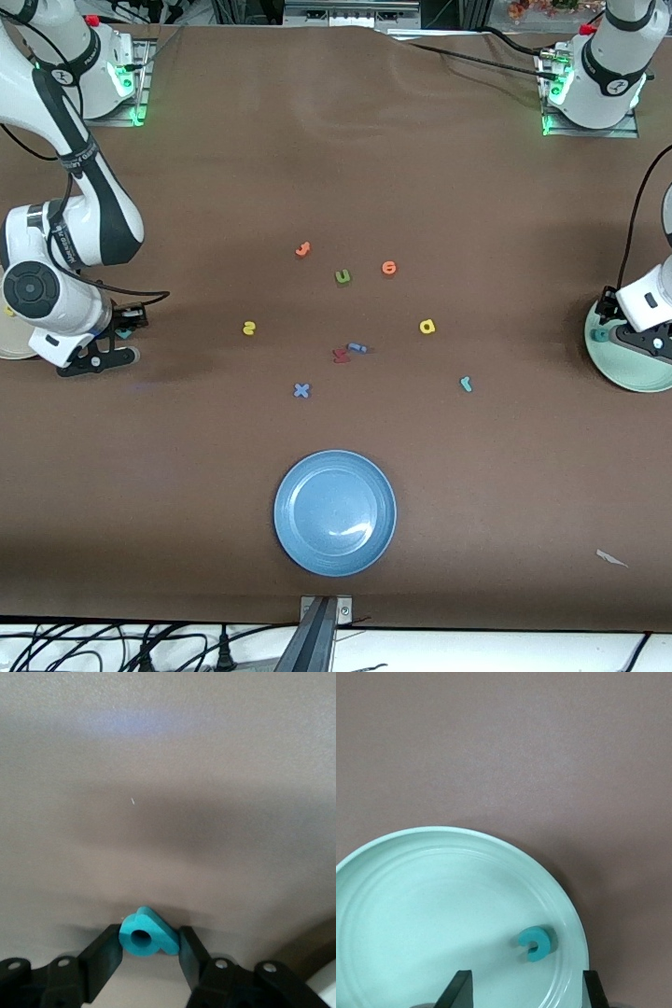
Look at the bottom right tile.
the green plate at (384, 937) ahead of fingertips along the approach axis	2.6in
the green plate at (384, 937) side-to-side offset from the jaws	4.3in to the left
